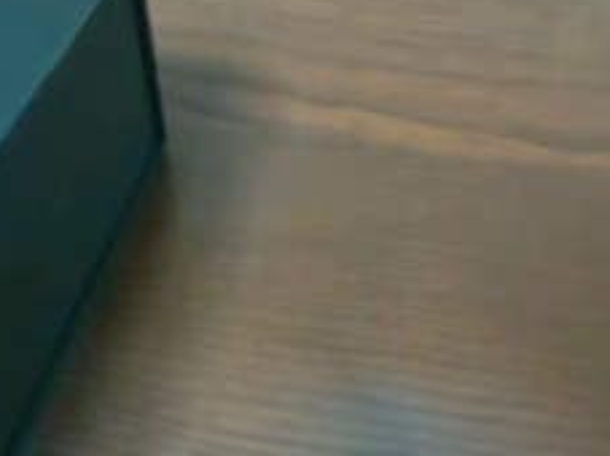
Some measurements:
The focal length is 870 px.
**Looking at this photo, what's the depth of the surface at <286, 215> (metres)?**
About 0.303 metres from the camera.

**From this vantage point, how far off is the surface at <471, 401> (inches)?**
Depth: 10.1 inches.

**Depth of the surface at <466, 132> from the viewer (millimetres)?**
Depth: 331 millimetres.

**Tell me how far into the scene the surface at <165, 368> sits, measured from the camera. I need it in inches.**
The surface at <165, 368> sits about 10.4 inches away.

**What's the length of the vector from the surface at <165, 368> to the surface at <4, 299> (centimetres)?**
approx 5.9 centimetres

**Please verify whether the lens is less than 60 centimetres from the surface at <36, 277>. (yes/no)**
yes

